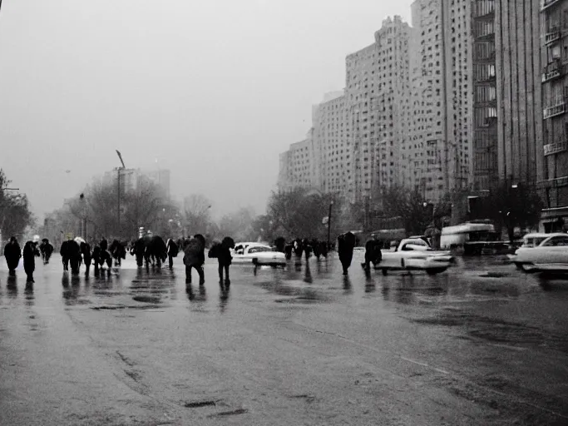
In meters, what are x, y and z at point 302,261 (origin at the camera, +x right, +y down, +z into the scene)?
(1.22, 3.23, 48.27)

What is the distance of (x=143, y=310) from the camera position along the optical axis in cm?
1358

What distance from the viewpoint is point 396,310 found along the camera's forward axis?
13.1 m

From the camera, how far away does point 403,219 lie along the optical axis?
78978 millimetres

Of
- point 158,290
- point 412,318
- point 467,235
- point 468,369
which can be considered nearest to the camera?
point 468,369

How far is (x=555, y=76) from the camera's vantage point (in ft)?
190

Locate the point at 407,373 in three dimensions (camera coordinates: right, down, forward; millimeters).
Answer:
(1182, 1527, 6898)

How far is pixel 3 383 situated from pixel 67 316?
6143mm

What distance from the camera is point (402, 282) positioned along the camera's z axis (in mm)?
22248

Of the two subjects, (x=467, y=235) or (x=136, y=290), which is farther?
(x=467, y=235)

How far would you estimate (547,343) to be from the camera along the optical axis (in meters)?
8.70

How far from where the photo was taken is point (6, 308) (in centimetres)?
1445

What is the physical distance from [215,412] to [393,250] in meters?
23.8

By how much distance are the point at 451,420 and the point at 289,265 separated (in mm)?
35078

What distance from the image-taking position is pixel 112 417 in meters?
5.37

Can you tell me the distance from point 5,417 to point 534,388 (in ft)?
13.8

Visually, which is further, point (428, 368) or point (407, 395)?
point (428, 368)

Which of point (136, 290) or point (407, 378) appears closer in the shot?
point (407, 378)

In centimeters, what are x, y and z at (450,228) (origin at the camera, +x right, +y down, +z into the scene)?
(1411, 131, 6121)

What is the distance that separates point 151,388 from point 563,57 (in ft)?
189

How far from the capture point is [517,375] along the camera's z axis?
263 inches

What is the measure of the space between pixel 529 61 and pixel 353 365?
6659cm

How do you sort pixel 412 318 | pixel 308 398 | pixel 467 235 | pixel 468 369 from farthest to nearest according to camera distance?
pixel 467 235 → pixel 412 318 → pixel 468 369 → pixel 308 398
